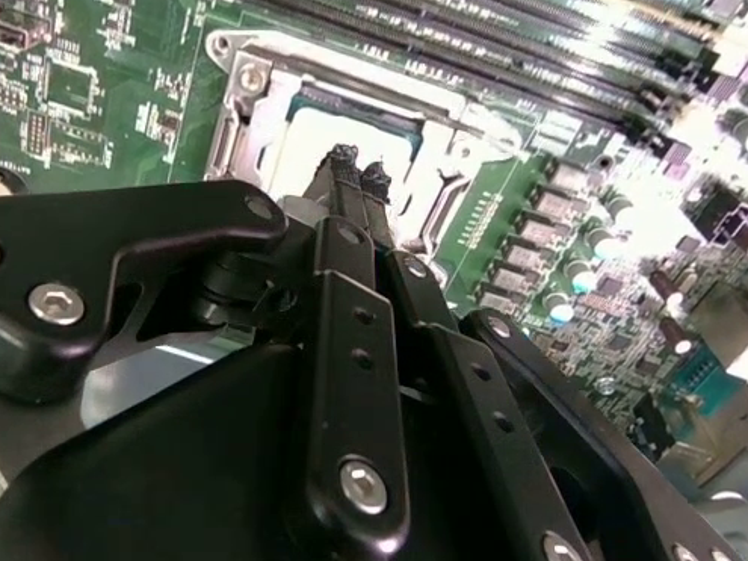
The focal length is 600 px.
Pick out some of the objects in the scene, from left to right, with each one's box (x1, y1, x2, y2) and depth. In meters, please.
1. cylindrical capacitor: [542, 293, 574, 325], 0.208 m
2. cylindrical capacitor: [565, 259, 598, 295], 0.201 m
3. cylindrical capacitor: [586, 227, 623, 260], 0.194 m
4. cylindrical capacitor: [606, 195, 636, 230], 0.188 m
5. cylindrical capacitor: [648, 269, 685, 310], 0.200 m
6. cylindrical capacitor: [659, 316, 692, 355], 0.208 m

